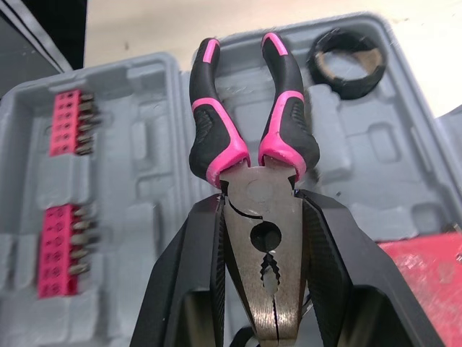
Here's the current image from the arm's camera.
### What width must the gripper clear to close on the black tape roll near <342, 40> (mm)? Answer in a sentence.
For the black tape roll near <342, 40>, the width is 43 mm.

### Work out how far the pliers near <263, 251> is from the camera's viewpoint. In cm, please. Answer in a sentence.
The depth of the pliers near <263, 251> is 8 cm.

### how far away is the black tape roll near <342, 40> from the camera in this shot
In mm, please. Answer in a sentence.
The black tape roll near <342, 40> lies at roughly 175 mm from the camera.

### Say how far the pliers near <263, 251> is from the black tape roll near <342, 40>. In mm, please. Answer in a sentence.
The distance of the pliers near <263, 251> from the black tape roll near <342, 40> is about 152 mm.

